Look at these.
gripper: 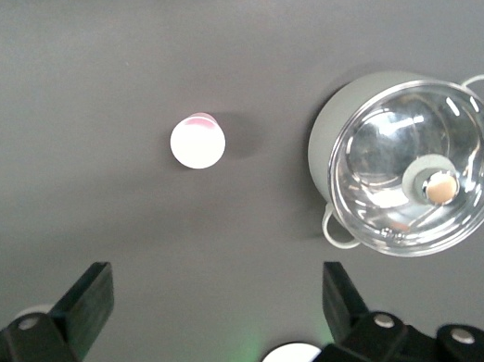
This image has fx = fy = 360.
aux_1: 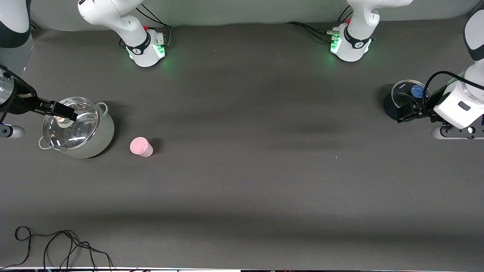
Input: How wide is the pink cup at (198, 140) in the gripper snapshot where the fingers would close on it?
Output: 7.6 cm
